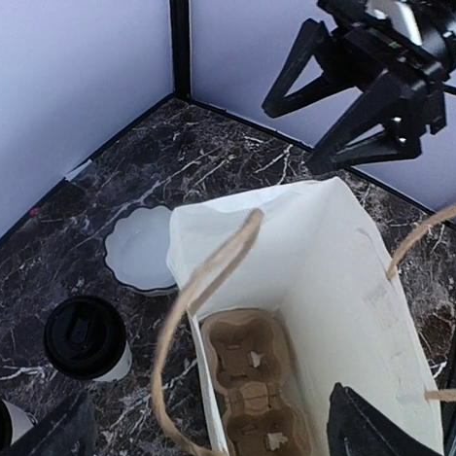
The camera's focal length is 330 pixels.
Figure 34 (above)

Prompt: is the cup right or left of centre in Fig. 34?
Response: left

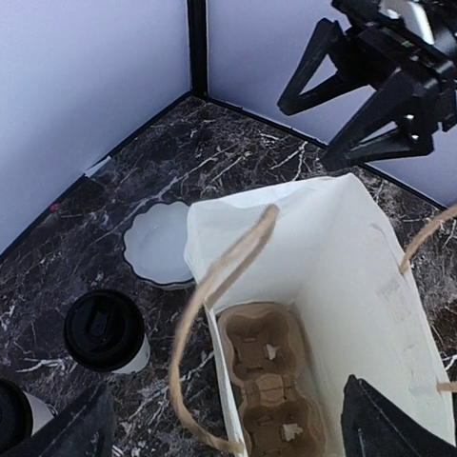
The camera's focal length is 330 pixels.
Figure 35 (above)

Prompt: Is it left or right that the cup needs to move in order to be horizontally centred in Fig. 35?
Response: right

